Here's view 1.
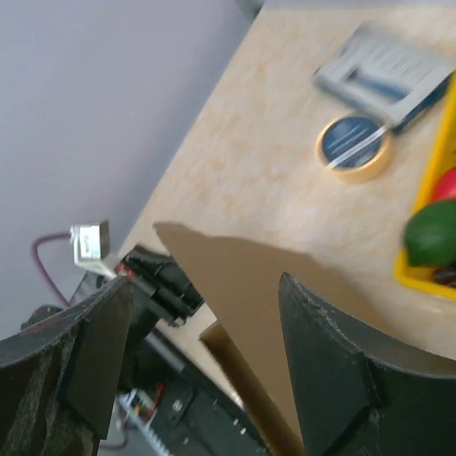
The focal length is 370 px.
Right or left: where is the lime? right
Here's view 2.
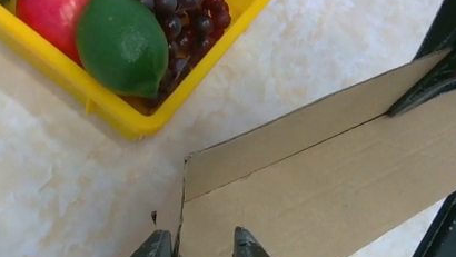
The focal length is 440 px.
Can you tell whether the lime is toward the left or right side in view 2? left
